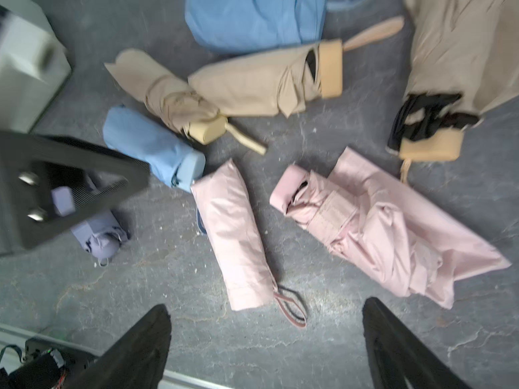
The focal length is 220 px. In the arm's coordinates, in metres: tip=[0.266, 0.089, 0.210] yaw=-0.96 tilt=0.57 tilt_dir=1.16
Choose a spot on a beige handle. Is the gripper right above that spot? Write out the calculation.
Beige handle: pixel (386, 28)
Going straight down, the gripper lands at: (313, 238)
Offset right in the image ≈ 0.075 m
Offset up in the image ≈ 0.206 m
Image right, in the arm's axes = (cos(yaw), sin(yaw)) = (cos(-0.96), sin(-0.96)) = (0.574, -0.819)
Image up, in the arm's axes = (-sin(yaw), cos(yaw)) = (0.819, 0.574)
Move = offset right · image right + offset up · image up = 0.075 · (0.574, -0.819) + 0.206 · (0.819, 0.574) = (0.212, 0.057) m
Target = tip + move = (0.266, 0.089) + (0.212, 0.057) = (0.478, 0.146) m
Distance to move = √(0.212² + 0.057²) = 0.220 m
Lined up (within 0.02 m)? 0.220 ≥ 0.02, so no
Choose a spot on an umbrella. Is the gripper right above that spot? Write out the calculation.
Umbrella: pixel (377, 224)
Going straight down, the gripper lands at: (313, 238)
Offset right in the image ≈ 0.064 m
Offset up in the image ≈ 0.027 m
Image right, in the arm's axes = (cos(yaw), sin(yaw)) = (cos(-0.96), sin(-0.96)) = (0.574, -0.819)
Image up, in the arm's axes = (-sin(yaw), cos(yaw)) = (0.819, 0.574)
Move = offset right · image right + offset up · image up = 0.064 · (0.574, -0.819) + 0.027 · (0.819, 0.574) = (0.059, -0.037) m
Target = tip + move = (0.266, 0.089) + (0.059, -0.037) = (0.325, 0.052) m
Distance to move = √(0.059² + (-0.037)²) = 0.070 m
Lined up (within 0.02 m)? 0.070 ≥ 0.02, so no
